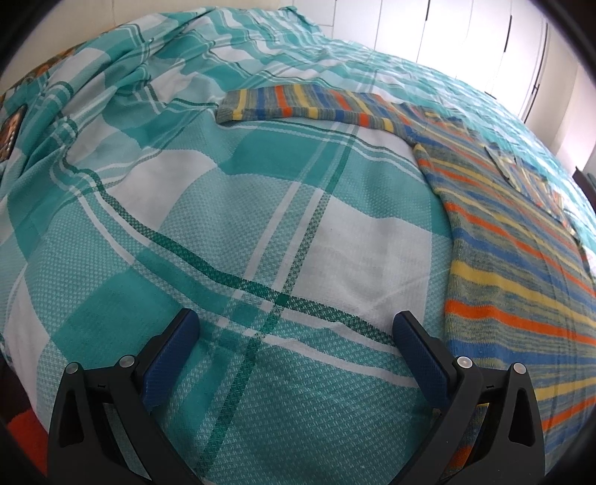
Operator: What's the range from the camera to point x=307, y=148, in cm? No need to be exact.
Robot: 19 cm
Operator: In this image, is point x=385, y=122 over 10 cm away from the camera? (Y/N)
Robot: Y
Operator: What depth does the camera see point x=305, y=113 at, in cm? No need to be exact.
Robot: 23 cm
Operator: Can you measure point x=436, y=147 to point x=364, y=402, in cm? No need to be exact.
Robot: 29 cm
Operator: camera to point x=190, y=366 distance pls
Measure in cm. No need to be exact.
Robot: 9 cm
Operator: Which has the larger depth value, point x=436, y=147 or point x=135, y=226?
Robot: point x=436, y=147
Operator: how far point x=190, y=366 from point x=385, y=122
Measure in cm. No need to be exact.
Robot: 30 cm
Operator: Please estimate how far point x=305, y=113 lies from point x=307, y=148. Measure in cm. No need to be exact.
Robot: 8 cm
